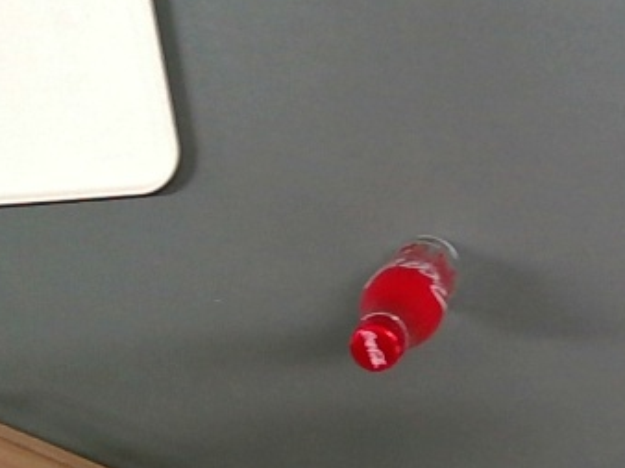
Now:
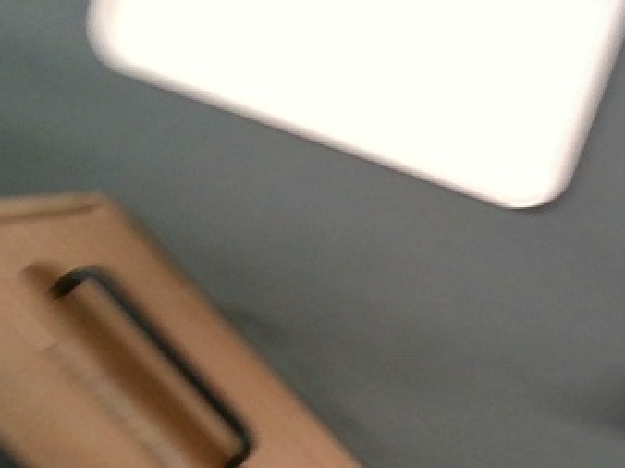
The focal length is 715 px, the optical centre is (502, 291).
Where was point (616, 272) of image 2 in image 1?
[275, 209]
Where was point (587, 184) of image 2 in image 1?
[206, 141]
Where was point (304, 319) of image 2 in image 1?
[36, 376]
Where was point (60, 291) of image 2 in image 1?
out of view
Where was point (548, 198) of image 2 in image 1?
[178, 166]
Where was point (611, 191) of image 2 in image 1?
[229, 138]
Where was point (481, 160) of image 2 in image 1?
[104, 162]
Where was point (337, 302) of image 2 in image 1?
[56, 348]
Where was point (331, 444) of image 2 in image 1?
out of view
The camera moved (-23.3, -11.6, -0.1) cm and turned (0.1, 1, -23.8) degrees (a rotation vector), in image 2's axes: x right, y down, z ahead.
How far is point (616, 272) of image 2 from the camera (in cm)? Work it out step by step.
Same point in image 1: (275, 209)
Lens distortion: small
Corrected for the turn = (275, 209) rotated by (-0.1, -1, 23.8) degrees = (314, 122)
Shift in x = 314 − 616 = -302 px
Pixels from centre = 314 − 502 = -188 px
Depth = (focal length × move right − pixels from centre × move ahead) / shift = (715 × (-23.3) − (-188) × (-0.1)) / (-302) = (-16659.5 − 18.8) / (-302) = -16678.3 / (-302) = 55.2 cm
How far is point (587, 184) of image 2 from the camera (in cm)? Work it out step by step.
Same point in image 1: (206, 141)
Lens distortion: small
Corrected for the turn = (206, 141) rotated by (-0.1, -1, 23.8) degrees = (278, 31)
Shift in x = 278 − 587 = -309 px
Pixels from centre = 278 − 502 = -224 px
Depth = (focal length × move right − pixels from centre × move ahead) / shift = (715 × (-23.3) − (-224) × (-0.1)) / (-309) = (-16659.5 − 22.4) / (-309) = -16681.9 / (-309) = 54.0 cm
